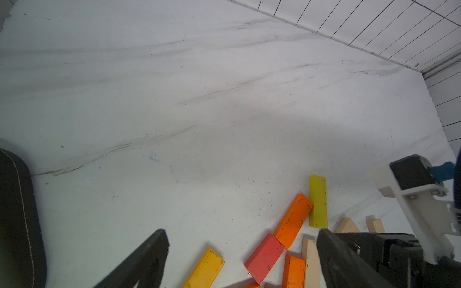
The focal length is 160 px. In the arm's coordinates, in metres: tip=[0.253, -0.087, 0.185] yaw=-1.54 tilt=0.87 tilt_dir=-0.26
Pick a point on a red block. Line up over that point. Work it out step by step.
Red block: at (268, 252)
Where the gripper would land: (202, 219)
Error right in the picture ≈ 0.100 m
Error up in the picture ≈ -0.044 m
Picture right, in the arm's axes = (cos(yaw), sin(yaw)) = (cos(-1.54), sin(-1.54)) = (0.031, -1.000)
Picture up, in the arm's axes = (-sin(yaw), cos(yaw)) = (1.000, 0.031)
Move = error right × picture right + error up × picture up = 0.100 × (0.031, -1.000) + (-0.044) × (1.000, 0.031) = (-0.041, -0.101) m
Target = tip + move = (0.253, -0.087) + (-0.041, -0.101) = (0.212, -0.188) m
Length of the move = √((-0.041)² + (-0.101)²) = 0.109 m
Lined up before moving (within 0.02 m)? 0.109 ≥ 0.02, so no
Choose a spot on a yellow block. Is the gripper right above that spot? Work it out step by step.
Yellow block: at (317, 182)
Where the gripper would land: (202, 219)
Error right in the picture ≈ 0.213 m
Error up in the picture ≈ 0.058 m
Picture right, in the arm's axes = (cos(yaw), sin(yaw)) = (cos(-1.54), sin(-1.54)) = (0.031, -1.000)
Picture up, in the arm's axes = (-sin(yaw), cos(yaw)) = (1.000, 0.031)
Move = error right × picture right + error up × picture up = 0.213 × (0.031, -1.000) + 0.058 × (1.000, 0.031) = (0.065, -0.211) m
Target = tip + move = (0.253, -0.087) + (0.065, -0.211) = (0.318, -0.298) m
Length of the move = √(0.065² + (-0.211)²) = 0.221 m
Lined up (within 0.02 m)? 0.221 ≥ 0.02, so no
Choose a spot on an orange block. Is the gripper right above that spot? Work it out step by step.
Orange block: at (288, 228)
Where the gripper would land: (202, 219)
Error right in the picture ≈ 0.141 m
Error up in the picture ≈ -0.014 m
Picture right, in the arm's axes = (cos(yaw), sin(yaw)) = (cos(-1.54), sin(-1.54)) = (0.031, -1.000)
Picture up, in the arm's axes = (-sin(yaw), cos(yaw)) = (1.000, 0.031)
Move = error right × picture right + error up × picture up = 0.141 × (0.031, -1.000) + (-0.014) × (1.000, 0.031) = (-0.010, -0.141) m
Target = tip + move = (0.253, -0.087) + (-0.010, -0.141) = (0.243, -0.228) m
Length of the move = √((-0.010)² + (-0.141)²) = 0.141 m
Lined up (within 0.02 m)? 0.141 ≥ 0.02, so no
